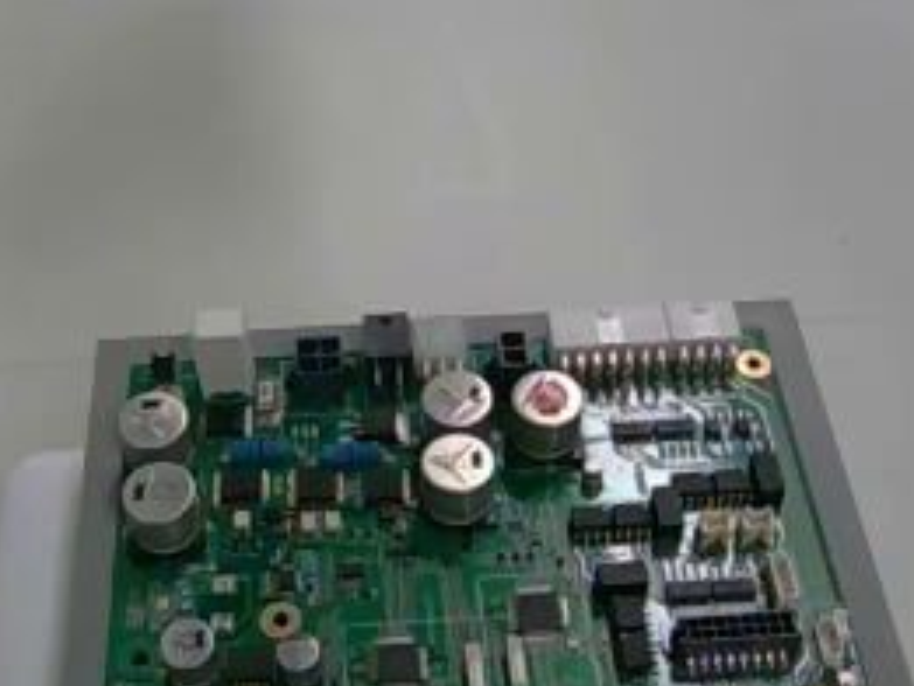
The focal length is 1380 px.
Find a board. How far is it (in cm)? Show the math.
Position in the image: (341, 659)
Opposite edges: (111, 603), (832, 570)
Apparent span = sqrt((832 - 111)^2 + (603 - 570)^2) = 722 px
Actual span ≈ 16.9 cm
Distance from the camera = focal length * actual span / apparent span = 1380 * 16.9 / 722 = 32.3 cm
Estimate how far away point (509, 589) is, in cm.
32.3
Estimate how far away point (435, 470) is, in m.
0.326
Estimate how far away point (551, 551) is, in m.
0.329
